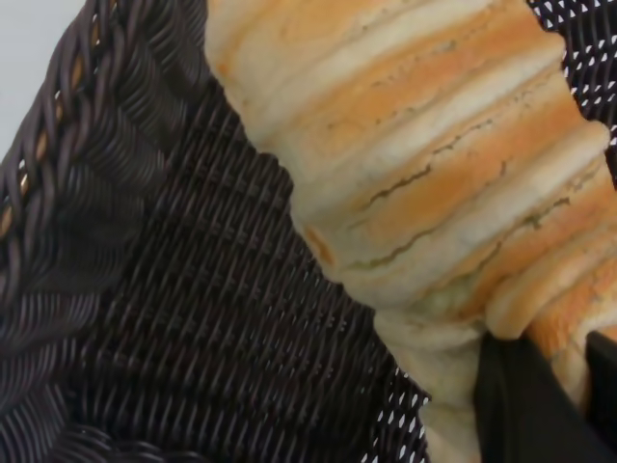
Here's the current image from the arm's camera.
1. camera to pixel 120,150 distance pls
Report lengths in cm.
Measured from the camera, pixel 120,150 is 23.4 centimetres away.
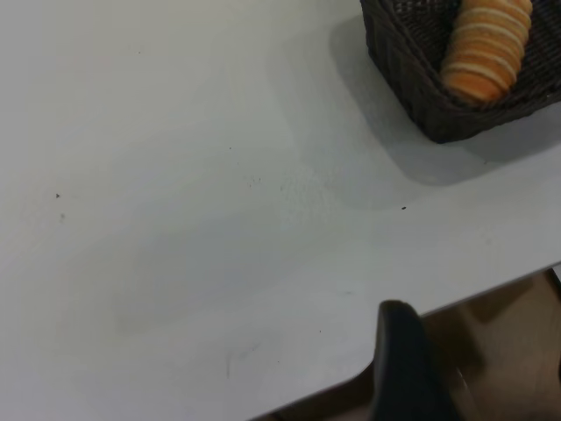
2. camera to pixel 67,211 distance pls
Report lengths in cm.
Measured from the camera, pixel 67,211 is 46.1 centimetres away.
